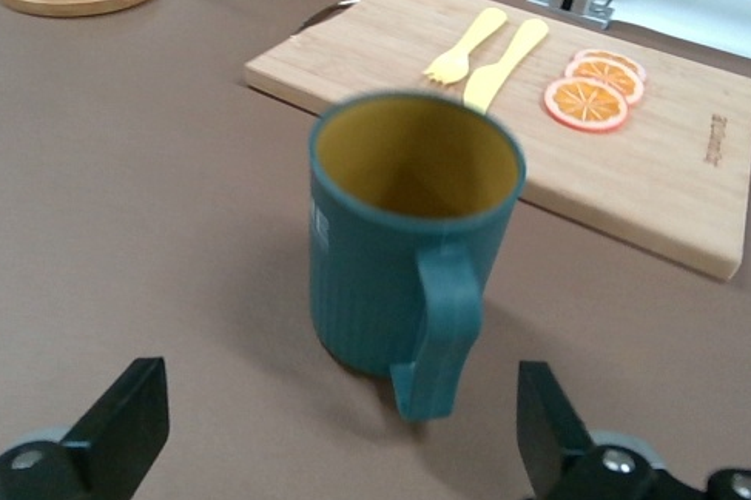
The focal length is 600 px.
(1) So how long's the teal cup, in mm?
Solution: 118
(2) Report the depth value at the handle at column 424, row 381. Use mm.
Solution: 206
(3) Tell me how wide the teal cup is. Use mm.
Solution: 68
